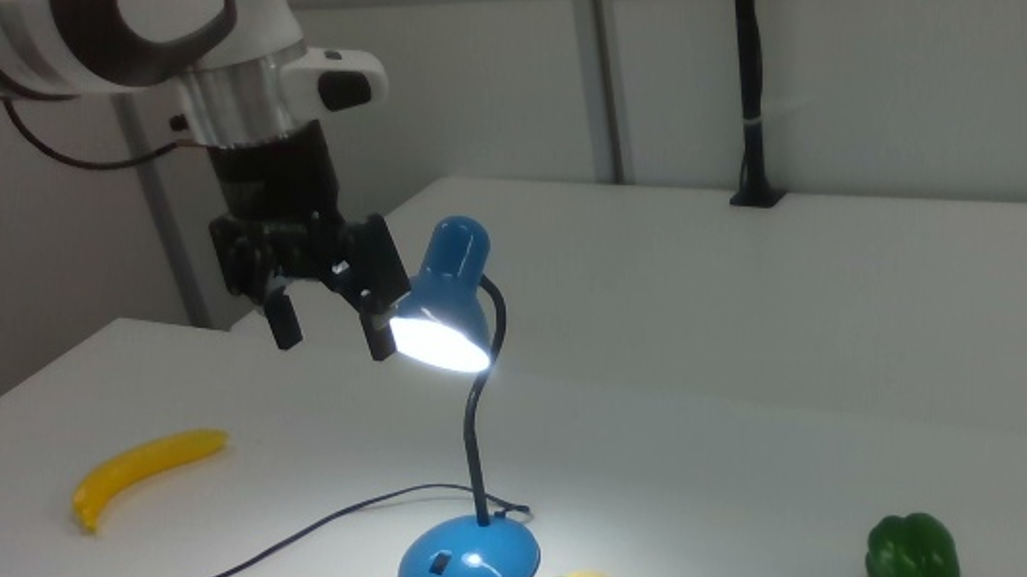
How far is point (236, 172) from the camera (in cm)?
75.5
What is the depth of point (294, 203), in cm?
76.7
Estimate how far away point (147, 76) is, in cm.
65.2
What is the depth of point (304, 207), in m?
0.771
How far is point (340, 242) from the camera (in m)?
0.805
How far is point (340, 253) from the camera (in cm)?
81.1
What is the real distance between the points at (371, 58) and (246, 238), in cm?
16.3
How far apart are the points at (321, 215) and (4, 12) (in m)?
0.217
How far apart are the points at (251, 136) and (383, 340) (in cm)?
16.3
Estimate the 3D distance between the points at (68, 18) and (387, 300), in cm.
25.5
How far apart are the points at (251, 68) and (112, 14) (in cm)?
10.7
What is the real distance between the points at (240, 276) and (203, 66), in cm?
17.0
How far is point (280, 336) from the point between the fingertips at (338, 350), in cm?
4.7
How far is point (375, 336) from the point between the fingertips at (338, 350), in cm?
5.3
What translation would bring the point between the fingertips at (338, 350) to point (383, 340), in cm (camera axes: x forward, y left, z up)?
-3.9, -4.0, 0.4
